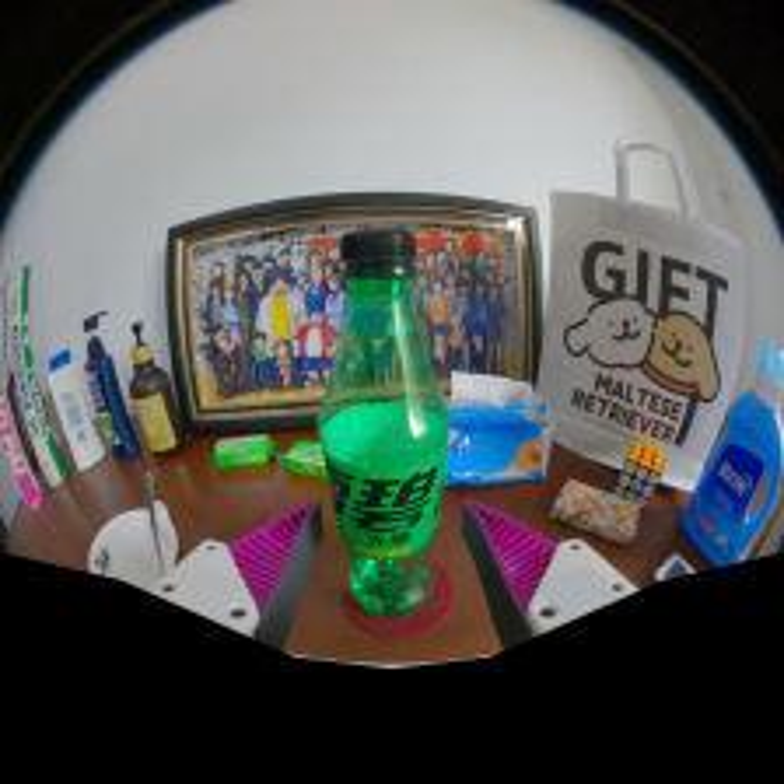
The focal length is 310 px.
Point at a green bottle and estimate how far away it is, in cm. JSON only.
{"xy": [383, 421], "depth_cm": 11.9}
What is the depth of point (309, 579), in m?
0.222
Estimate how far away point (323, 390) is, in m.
0.458
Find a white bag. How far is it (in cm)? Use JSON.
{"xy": [645, 323], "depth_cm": 26.1}
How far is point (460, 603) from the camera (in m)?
0.197
